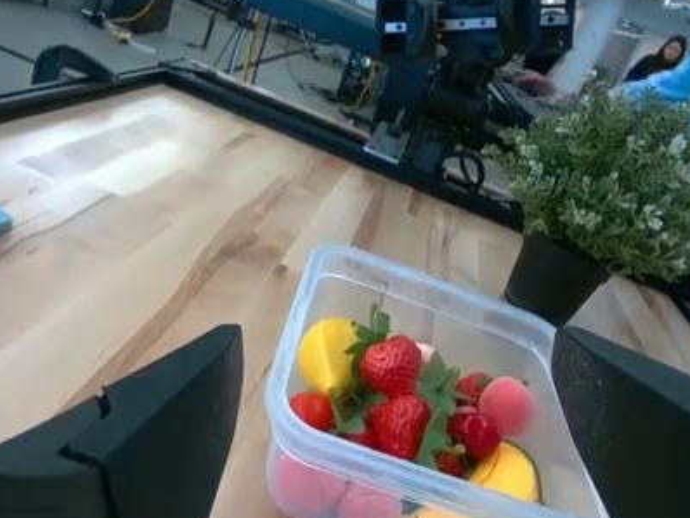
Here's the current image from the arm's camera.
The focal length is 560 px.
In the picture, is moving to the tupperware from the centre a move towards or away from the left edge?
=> away from
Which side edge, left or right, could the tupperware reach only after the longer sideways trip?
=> left
